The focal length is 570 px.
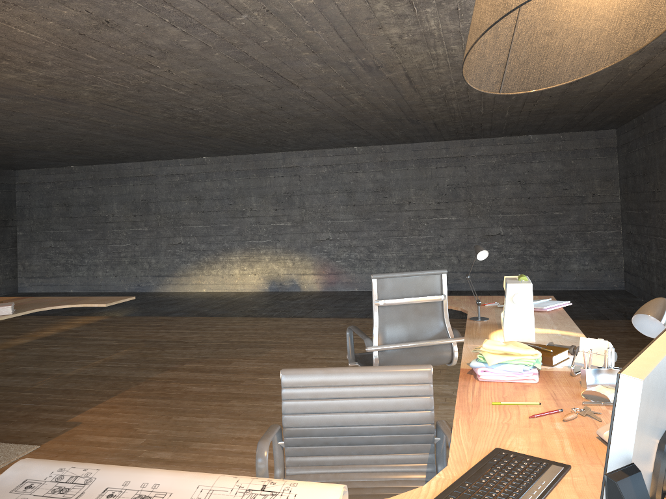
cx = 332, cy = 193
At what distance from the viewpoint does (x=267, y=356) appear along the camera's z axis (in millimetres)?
5499

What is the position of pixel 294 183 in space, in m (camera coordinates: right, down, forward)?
(-0.71, -0.19, 10.66)

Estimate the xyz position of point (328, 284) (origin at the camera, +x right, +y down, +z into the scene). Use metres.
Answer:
(-0.08, 1.65, 10.46)

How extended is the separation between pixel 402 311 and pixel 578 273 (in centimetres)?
728

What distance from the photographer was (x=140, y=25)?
3.43 metres

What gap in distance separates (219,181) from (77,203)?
10.6 feet

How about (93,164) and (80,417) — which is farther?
(93,164)

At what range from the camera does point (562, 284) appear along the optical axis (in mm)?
9457

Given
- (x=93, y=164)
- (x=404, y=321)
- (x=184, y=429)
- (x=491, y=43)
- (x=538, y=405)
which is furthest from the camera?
(x=93, y=164)

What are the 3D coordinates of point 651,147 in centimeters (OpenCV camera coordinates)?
(413, -60, 744)

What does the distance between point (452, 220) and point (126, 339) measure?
5699 mm

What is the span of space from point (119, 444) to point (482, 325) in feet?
7.49

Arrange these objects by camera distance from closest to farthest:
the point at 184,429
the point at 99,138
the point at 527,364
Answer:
the point at 527,364 → the point at 184,429 → the point at 99,138

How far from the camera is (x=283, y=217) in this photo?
10701 millimetres

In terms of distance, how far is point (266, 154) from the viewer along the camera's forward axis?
10.8 meters

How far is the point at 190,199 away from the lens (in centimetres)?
1119

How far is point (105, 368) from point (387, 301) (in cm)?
343

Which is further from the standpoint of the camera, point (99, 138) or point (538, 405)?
point (99, 138)

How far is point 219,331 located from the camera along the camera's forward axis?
6.81 meters

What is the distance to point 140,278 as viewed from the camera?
1143 cm

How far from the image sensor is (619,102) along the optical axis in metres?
6.81

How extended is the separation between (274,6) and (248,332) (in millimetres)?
4388

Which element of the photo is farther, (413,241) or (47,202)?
(47,202)
